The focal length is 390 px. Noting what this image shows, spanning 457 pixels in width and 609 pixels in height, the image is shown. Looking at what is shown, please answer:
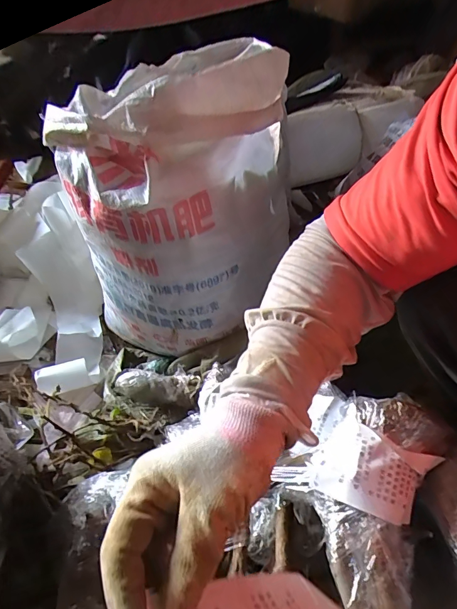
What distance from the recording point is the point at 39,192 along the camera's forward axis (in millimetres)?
744

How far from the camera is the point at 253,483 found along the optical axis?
0.214 metres

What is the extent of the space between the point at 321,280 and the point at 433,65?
138.3cm

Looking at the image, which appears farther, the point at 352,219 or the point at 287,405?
the point at 352,219

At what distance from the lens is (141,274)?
1.572ft

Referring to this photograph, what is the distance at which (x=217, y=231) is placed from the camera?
0.446m

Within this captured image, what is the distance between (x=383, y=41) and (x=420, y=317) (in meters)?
1.359

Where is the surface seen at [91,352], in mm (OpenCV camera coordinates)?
(-239, 84, 674)

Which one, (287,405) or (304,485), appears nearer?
(287,405)

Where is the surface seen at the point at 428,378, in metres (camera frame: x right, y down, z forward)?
(0.319, 0.118, 0.615)

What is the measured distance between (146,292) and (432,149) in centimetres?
36.0

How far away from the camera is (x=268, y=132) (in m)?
0.466

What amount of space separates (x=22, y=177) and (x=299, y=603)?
1.143 m

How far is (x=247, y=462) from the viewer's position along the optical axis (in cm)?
21.7

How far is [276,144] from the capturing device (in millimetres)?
491

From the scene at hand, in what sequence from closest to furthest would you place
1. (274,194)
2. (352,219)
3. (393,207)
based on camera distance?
1. (393,207)
2. (352,219)
3. (274,194)

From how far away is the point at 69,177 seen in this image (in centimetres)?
43.0

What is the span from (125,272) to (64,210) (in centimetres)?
32.1

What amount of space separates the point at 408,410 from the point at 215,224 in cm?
27.3

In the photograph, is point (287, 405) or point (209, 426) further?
point (209, 426)

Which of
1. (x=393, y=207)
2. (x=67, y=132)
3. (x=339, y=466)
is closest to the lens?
(x=393, y=207)

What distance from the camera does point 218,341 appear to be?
0.565 meters

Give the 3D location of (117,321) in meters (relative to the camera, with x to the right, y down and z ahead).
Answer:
(-0.176, 0.027, 0.612)
